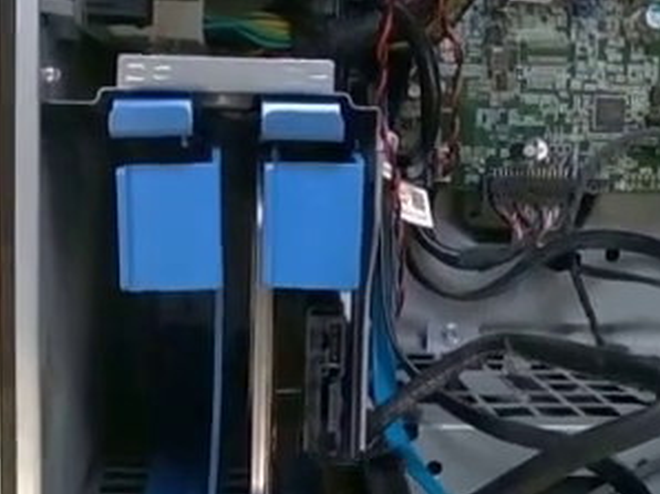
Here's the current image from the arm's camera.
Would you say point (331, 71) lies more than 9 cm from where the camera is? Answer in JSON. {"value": true}
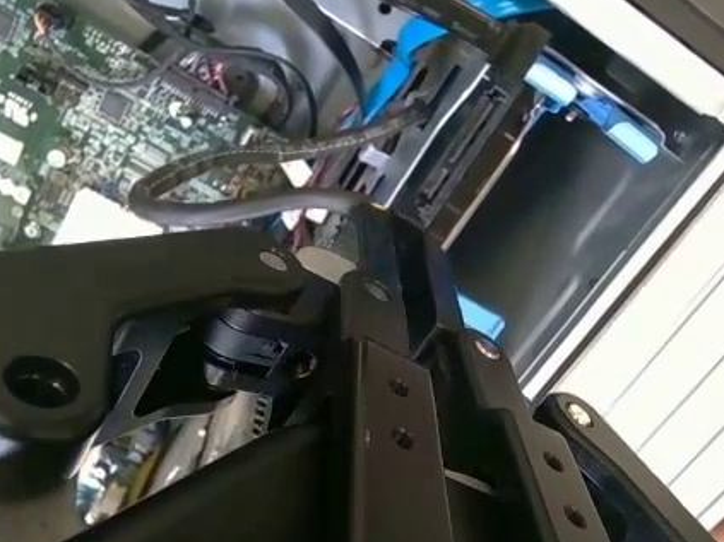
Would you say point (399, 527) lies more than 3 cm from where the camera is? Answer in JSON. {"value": true}
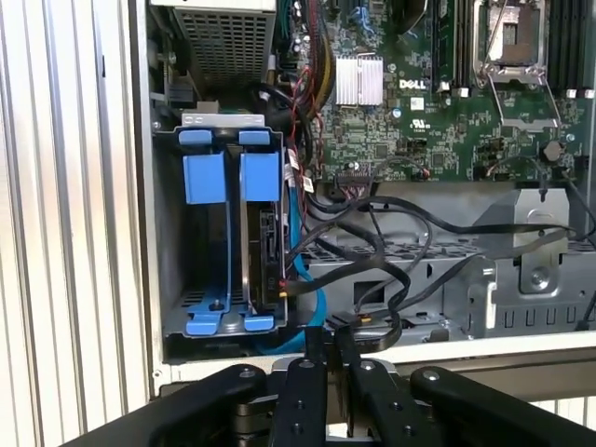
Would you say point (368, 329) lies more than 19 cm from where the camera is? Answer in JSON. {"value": true}
